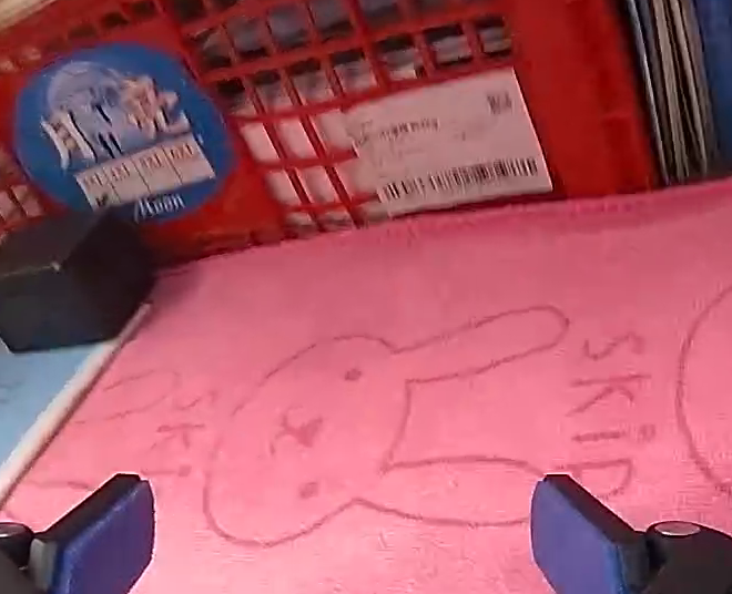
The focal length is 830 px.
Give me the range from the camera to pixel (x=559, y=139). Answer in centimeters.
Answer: 24.2
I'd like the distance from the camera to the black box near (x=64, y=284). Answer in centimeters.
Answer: 29.4
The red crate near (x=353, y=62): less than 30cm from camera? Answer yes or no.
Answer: Yes
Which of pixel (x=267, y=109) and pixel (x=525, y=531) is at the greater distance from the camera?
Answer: pixel (x=267, y=109)
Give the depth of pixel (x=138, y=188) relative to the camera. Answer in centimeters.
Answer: 31.6
